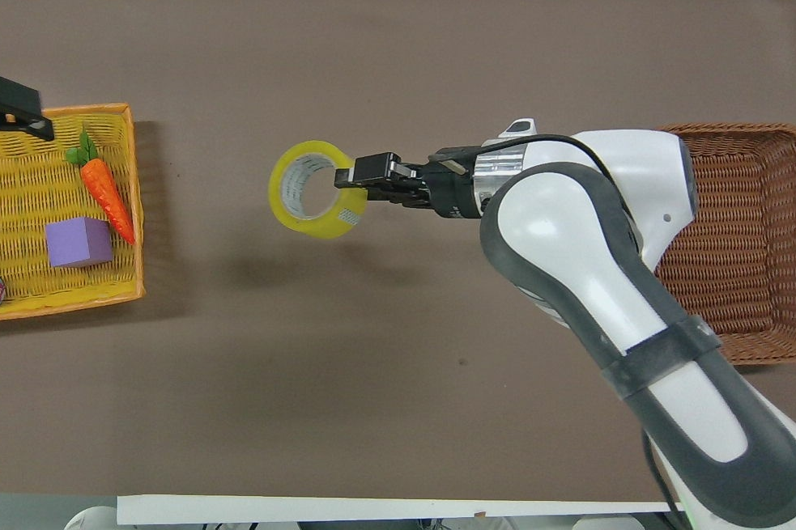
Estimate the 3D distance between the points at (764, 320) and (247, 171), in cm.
80.9
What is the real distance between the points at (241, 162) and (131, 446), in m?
0.454
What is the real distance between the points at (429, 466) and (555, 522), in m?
0.412
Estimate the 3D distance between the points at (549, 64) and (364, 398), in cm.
59.6
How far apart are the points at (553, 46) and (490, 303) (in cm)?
42.0
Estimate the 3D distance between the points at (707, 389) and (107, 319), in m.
0.783
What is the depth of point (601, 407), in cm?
83.8
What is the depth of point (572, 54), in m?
0.880
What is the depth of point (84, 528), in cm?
86.4
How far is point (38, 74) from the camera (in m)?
0.879
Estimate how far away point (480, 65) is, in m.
0.878
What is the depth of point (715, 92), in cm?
87.7
